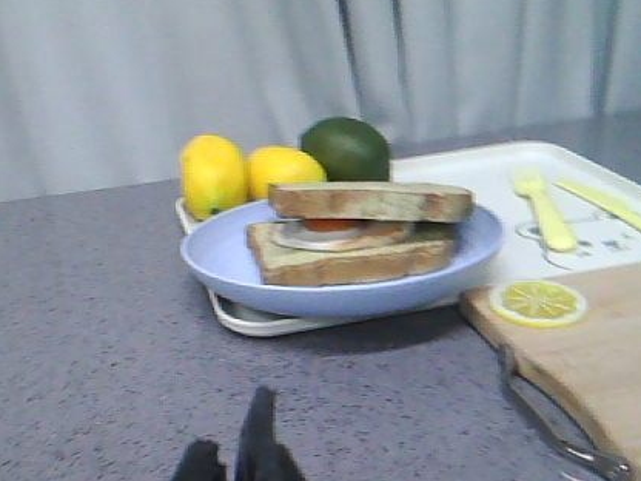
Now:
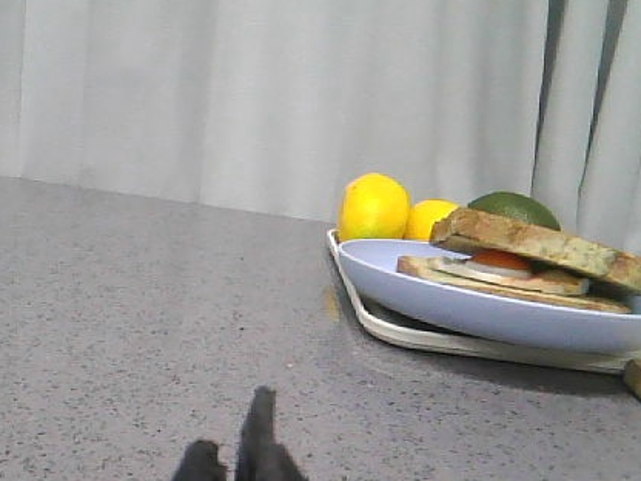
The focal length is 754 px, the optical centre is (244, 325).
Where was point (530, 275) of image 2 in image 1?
[359, 232]
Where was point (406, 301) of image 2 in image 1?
[255, 302]
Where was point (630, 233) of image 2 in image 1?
[460, 108]
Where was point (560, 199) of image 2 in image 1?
[386, 97]
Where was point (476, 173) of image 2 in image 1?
[304, 92]
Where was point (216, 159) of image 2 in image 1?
[48, 147]
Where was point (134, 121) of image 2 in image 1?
out of view
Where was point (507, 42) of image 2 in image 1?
out of view
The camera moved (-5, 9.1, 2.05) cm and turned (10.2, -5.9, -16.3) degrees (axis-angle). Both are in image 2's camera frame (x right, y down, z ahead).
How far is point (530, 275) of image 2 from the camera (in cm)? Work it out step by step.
Same point in image 1: (359, 232)
Lens distortion: small
With the camera's turn undone = (359, 232) rotated by (-10.2, 5.9, 16.3) degrees = (442, 412)
Parallax in y = 412 - 275 = 137 px
Pixels from centre = 412 - 325 = 87 px
Depth = (focal length * move down - pixels from centre * move ahead) / parallax = (754 * 9.1 - 87 * 2.05) / 137 = (6861.4 - 178.35) / 137 = 6683.05 / 137 = 48.8 cm
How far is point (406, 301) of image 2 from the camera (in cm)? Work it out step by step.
Same point in image 1: (255, 302)
Lens distortion: small
With the camera's turn undone = (255, 302) rotated by (-10.2, 5.9, 16.3) degrees = (320, 451)
Parallax in y = 451 - 301 = 150 px
Pixels from centre = 451 - 325 = 126 px
Depth = (focal length * move down - pixels from centre * move ahead) / parallax = (754 * 9.1 - 126 * 2.05) / 150 = (6861.4 - 258.3) / 150 = 6603.1 / 150 = 44.0 cm
